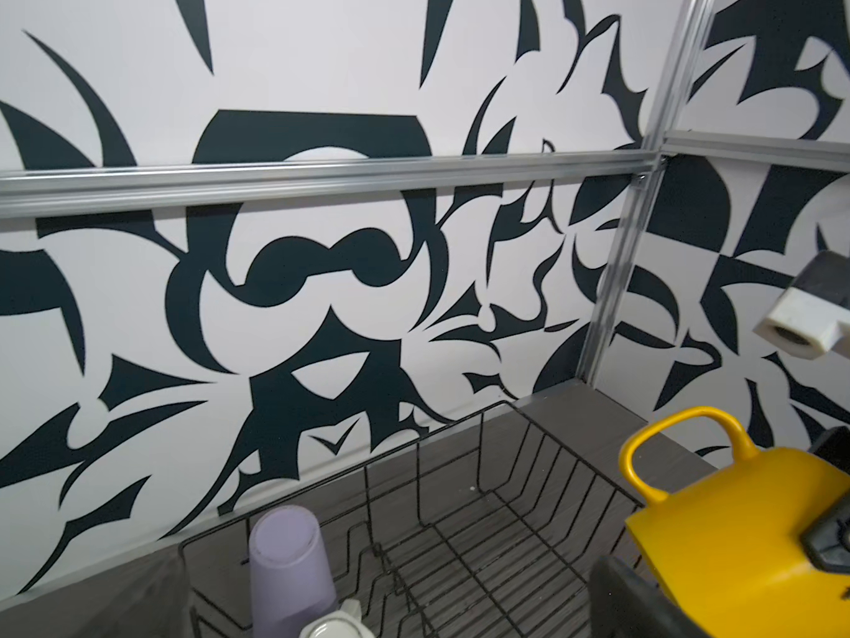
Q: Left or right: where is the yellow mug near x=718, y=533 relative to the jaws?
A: right
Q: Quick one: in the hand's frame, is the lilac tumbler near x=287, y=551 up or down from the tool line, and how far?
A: 20.9 cm down.
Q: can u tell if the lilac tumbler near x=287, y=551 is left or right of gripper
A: left
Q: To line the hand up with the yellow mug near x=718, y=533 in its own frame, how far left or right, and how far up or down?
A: 16.5 cm right, 8.0 cm down.
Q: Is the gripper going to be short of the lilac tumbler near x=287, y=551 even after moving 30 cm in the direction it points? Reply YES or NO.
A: NO.
